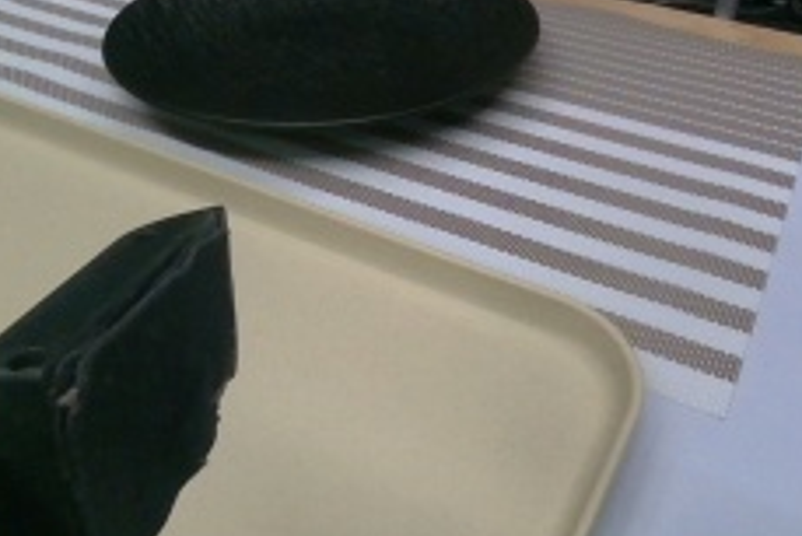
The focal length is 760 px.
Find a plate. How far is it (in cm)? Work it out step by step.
Location: (316, 36)
Edges: (106, 38), (537, 38)
Span in pixels = 537 - 106 = 431 px
Physical span ≈ 20.2 cm
Distance = focal length × physical span / span in pixels = 760 × 20.2 / 431 = 35.6 cm
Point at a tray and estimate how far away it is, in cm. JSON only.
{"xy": [432, 369], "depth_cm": 22.3}
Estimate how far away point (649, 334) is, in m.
0.240
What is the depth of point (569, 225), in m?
0.284
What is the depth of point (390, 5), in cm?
41.9
